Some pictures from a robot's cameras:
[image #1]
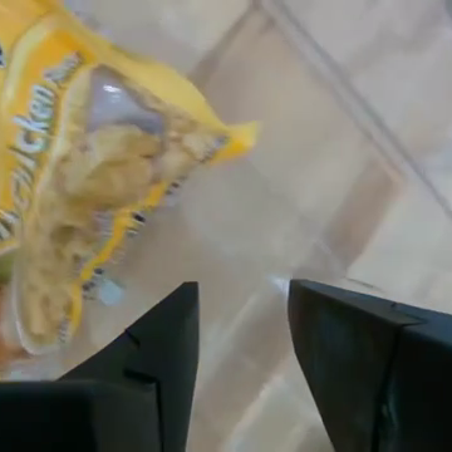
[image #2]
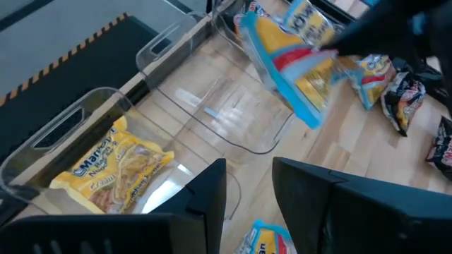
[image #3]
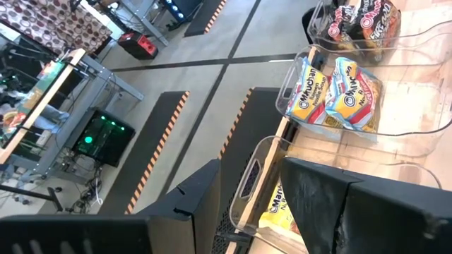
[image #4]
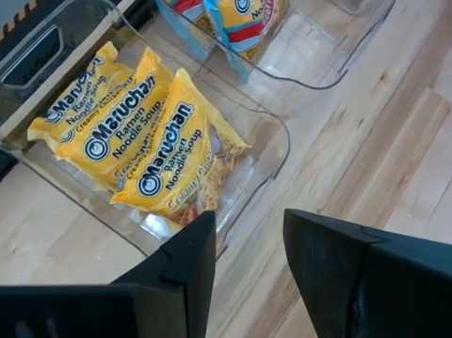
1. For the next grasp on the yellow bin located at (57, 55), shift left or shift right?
For the yellow bin located at (57, 55), it's left.
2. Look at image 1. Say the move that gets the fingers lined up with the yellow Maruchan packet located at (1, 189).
That's 69 mm to the left and 26 mm up.
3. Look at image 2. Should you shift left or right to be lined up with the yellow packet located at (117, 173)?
Confirmed: left.
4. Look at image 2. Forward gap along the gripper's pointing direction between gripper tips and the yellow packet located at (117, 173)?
About 191 mm.
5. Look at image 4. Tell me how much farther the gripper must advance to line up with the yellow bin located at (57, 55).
251 mm along the approach axis.
